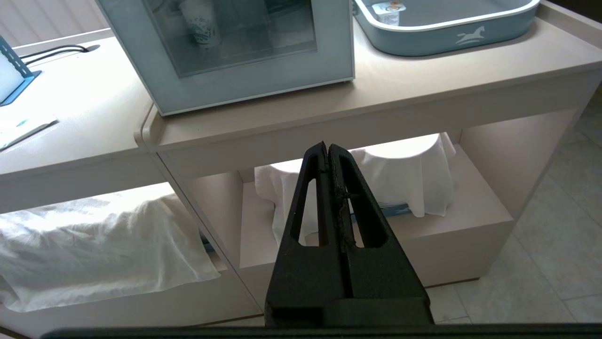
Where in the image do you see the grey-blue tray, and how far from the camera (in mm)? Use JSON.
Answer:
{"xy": [452, 36], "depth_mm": 594}

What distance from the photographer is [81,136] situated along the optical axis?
0.602 meters

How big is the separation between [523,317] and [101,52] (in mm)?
1636

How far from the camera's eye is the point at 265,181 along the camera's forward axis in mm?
900

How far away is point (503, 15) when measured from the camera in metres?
0.575

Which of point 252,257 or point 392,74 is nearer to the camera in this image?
point 392,74

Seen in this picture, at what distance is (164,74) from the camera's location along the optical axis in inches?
20.94

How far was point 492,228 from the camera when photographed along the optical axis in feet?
2.912

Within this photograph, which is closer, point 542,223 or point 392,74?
point 392,74

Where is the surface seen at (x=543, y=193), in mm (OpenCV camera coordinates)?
(1080, 99, 1347)

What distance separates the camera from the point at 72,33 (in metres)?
1.030

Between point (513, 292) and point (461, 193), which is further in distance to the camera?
point (513, 292)

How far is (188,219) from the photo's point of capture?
0.875 meters

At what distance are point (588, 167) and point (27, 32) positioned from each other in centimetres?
232.1

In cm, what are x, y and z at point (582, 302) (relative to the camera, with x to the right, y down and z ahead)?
(97.8, 45.6, 105.6)

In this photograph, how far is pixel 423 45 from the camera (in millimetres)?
606

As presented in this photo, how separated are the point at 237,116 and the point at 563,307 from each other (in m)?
1.277

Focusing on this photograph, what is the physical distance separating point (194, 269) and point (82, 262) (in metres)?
0.349
